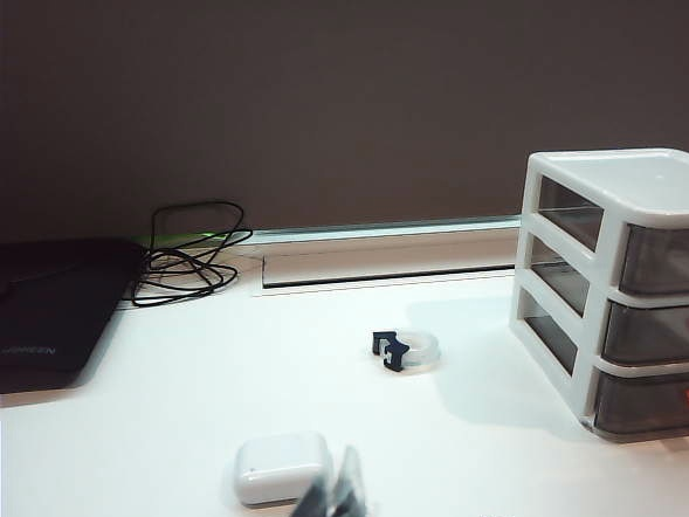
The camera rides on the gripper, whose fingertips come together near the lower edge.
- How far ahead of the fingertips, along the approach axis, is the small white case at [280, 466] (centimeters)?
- Approx. 14.8 centimeters.
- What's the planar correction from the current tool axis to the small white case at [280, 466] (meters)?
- Move 0.051 meters left and 0.158 meters down.
